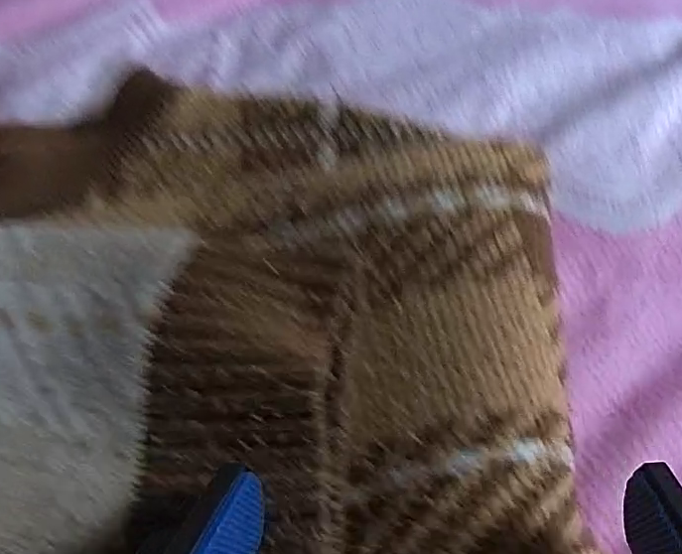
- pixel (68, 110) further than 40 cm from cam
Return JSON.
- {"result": false}
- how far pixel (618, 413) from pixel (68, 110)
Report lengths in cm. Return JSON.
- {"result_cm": 24.7}
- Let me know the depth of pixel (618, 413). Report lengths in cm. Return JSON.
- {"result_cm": 16.8}
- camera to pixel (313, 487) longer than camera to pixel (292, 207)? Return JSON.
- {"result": false}
